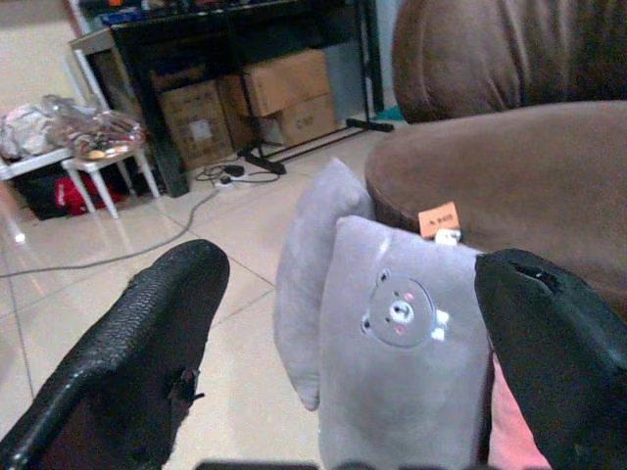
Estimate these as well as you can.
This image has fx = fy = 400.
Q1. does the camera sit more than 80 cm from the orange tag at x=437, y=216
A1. nope

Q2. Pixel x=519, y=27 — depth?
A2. 74.0 cm or so.

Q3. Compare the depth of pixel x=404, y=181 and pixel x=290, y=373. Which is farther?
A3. Looks like pixel x=290, y=373.

